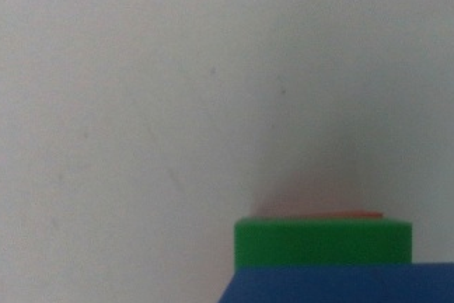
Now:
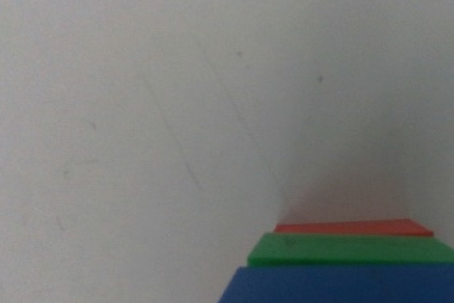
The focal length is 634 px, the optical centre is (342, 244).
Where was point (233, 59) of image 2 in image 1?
[207, 77]
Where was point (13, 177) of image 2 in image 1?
[12, 183]
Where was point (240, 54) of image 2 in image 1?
[213, 72]
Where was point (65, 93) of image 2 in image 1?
[59, 108]
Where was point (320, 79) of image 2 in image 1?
[283, 93]
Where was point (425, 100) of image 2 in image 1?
[373, 109]
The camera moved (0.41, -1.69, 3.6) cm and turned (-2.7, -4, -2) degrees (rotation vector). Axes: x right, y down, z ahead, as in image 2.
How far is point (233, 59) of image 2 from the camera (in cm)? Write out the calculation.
In image 1: (207, 77)
Lens distortion: small
With the camera's turn undone = (207, 77) rotated by (2.7, 4, 2) degrees = (258, 43)
Disparity in x = 258 - 233 = 25 px
Pixels from centre = 258 - 342 = -84 px
Depth = (focal length * move right - pixels from centre * move ahead) / disparity = (634 * 0.41 - (-84) * 3.6) / 25 = (259.94 - (-302.4)) / 25 = 562.34 / 25 = 22.5 cm
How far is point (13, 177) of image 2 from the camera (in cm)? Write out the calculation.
In image 1: (12, 183)
Lens distortion: small
With the camera's turn undone = (12, 183) rotated by (2.7, 4, 2) degrees = (67, 145)
Disparity in x = 67 - 13 = 54 px
Pixels from centre = 67 - 342 = -275 px
Depth = (focal length * move right - pixels from centre * move ahead) / disparity = (634 * 0.41 - (-275) * 3.6) / 54 = (259.94 - (-990)) / 54 = 1249.94 / 54 = 23.1 cm
